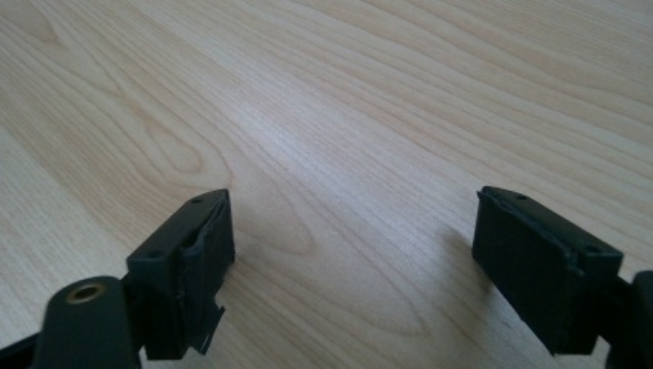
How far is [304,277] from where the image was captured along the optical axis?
0.101 m

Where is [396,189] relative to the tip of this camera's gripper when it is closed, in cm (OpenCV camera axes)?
(1.6, -0.7, 0.4)

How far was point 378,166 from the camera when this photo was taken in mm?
120

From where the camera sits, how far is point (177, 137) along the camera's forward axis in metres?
0.127

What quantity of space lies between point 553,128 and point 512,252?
8.0cm

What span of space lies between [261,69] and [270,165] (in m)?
0.049

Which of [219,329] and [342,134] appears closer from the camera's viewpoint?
[219,329]

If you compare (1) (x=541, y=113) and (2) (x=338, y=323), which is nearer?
(2) (x=338, y=323)

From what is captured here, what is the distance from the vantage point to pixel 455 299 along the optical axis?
98mm

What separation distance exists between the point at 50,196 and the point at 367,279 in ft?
0.367

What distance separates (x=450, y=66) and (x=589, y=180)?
0.227 ft

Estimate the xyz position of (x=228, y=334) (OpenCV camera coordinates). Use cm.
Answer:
(-2.7, 4.2, 9.4)

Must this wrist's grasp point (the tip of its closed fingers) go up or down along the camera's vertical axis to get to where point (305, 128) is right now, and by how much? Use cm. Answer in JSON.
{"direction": "up", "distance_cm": 3.0}

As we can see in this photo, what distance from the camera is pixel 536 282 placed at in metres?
0.069

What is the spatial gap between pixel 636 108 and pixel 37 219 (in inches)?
8.93

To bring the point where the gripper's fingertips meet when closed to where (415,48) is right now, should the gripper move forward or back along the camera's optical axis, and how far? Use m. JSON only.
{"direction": "forward", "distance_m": 0.038}

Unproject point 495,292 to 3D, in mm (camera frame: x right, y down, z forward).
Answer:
(51, 32, 99)

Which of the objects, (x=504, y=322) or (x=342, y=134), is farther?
(x=342, y=134)

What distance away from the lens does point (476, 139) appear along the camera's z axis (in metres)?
0.126

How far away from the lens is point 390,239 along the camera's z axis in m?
0.107

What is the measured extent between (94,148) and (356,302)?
0.110 meters

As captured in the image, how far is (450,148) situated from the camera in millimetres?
124

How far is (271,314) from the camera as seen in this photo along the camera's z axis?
96 millimetres

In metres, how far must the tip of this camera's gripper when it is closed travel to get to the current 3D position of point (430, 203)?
0.027

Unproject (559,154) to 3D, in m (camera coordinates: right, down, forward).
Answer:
(0.087, -0.011, 0.123)
